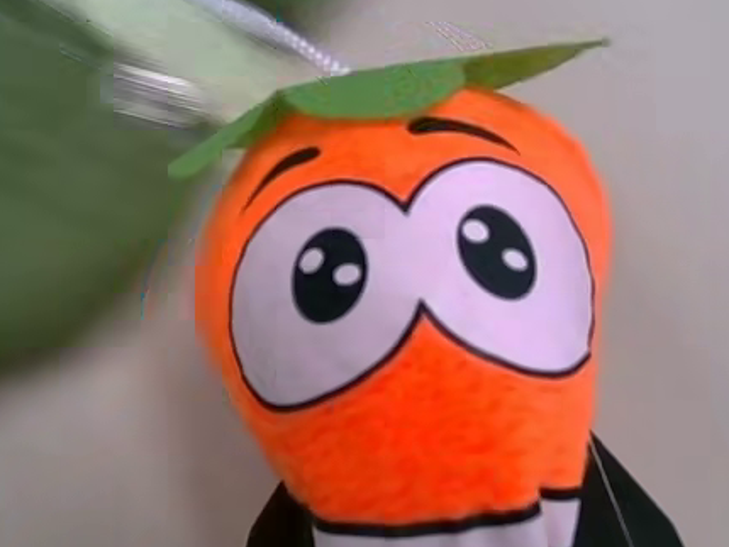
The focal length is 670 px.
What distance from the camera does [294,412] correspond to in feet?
0.21

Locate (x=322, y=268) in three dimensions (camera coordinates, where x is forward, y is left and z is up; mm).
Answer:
(67, 4, 0)

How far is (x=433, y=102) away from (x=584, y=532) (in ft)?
0.17

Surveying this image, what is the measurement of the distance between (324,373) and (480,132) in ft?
0.11

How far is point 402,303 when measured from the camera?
63 mm

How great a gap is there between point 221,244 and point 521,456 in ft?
0.13

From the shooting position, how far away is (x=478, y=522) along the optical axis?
0.188 feet

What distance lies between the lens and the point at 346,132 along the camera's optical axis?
0.08 m

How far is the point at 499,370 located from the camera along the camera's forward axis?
6.2cm

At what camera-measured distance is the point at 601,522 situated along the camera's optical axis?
0.07 m

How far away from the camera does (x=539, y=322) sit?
0.07 m

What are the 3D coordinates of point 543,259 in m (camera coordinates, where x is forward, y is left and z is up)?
(0.070, -0.019, 0.001)

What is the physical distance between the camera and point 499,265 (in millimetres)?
67

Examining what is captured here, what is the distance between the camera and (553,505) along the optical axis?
0.201ft

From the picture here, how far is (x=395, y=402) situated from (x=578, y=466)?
0.069 feet

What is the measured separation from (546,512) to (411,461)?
0.01 meters

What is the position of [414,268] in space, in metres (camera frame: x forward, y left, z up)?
(0.064, -0.005, 0.000)

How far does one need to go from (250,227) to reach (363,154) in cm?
1.5
